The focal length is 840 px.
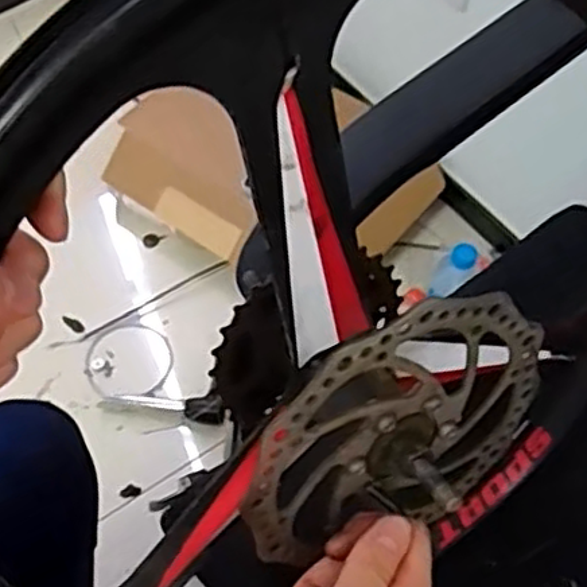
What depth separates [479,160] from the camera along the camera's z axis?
119.0cm

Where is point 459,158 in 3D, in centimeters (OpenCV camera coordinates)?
(22.6, -18.0, 118.6)

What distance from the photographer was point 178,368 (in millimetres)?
1129

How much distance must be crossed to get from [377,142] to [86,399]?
744 millimetres

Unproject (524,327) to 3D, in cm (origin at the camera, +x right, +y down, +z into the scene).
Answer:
(9.8, 1.6, 36.2)

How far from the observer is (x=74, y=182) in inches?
51.58

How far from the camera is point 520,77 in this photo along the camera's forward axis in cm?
48.8

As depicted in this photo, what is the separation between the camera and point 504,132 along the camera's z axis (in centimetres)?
115.5

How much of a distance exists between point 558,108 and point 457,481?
0.827 m

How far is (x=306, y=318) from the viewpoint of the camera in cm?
35.4

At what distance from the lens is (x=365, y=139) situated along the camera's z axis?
45.7cm

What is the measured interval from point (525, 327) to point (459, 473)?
8.9cm

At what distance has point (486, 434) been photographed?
40.0 cm

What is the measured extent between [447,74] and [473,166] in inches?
28.31

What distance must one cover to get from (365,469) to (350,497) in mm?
20

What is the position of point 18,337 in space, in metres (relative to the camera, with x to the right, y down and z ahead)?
(-0.095, 0.016, 0.286)

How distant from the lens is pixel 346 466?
0.351 m

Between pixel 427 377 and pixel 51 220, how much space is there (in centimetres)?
16.6
